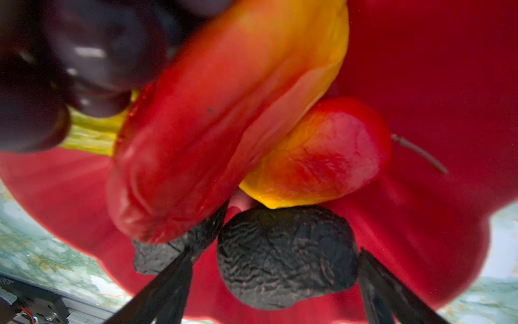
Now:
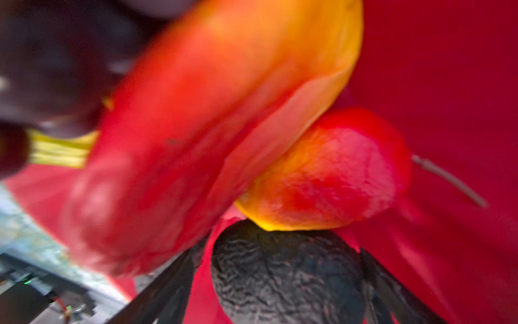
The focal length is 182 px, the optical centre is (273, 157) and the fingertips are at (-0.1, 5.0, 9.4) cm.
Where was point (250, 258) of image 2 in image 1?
[252, 236]
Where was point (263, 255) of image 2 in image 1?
[263, 231]
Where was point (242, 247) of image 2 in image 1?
[244, 229]
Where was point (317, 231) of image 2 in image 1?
[313, 206]
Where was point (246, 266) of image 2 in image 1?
[249, 244]
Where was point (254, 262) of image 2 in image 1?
[256, 238]
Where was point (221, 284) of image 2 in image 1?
[228, 268]
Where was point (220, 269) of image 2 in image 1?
[226, 254]
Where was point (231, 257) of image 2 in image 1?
[236, 240]
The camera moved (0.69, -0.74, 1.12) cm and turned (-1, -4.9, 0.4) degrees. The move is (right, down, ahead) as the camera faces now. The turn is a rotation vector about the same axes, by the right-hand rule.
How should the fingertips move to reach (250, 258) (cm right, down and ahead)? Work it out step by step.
In image 1: (252, 236)
Lens distortion: small
Corrected for the turn = (252, 236) rotated by (1, 4.9, -0.4) degrees = (268, 232)
Disparity in y = 232 − 258 = -26 px
Pixels from centre = 232 − 157 = 75 px
Depth = (focal length × move down − pixels from centre × move ahead) / disparity = (182 × (-0.74) − 75 × 1.12) / (-26) = (-134.68 − 84) / (-26) = -218.68 / (-26) = 8.4 cm
Right of the camera ≈ -1.1 cm
Down from the camera ≈ 4.4 cm
Offset = (right, down, depth) − fingertips = (-1.1, 4.4, 8.4) − (-0.1, 5.0, 9.4) = (-1.0, -0.6, -1.0) cm
Between the fingers? maybe
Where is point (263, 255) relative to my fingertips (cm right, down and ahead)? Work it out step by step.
In image 1: (263, 231)
Lens distortion: small
Corrected for the turn = (263, 231) rotated by (1, 4.9, -0.4) degrees = (279, 227)
Disparity in y = 227 − 255 = -28 px
Pixels from centre = 227 − 157 = 70 px
Depth = (focal length × move down − pixels from centre × move ahead) / disparity = (182 × (-0.74) − 70 × 1.12) / (-28) = (-134.68 − 78.4) / (-28) = -213.08 / (-28) = 7.6 cm
Right of the camera ≈ -0.4 cm
Down from the camera ≈ 3.9 cm
Offset = (right, down, depth) − fingertips = (-0.4, 3.9, 7.6) − (-0.1, 5.0, 9.4) = (-0.3, -1.1, -1.8) cm
Between the fingers? no
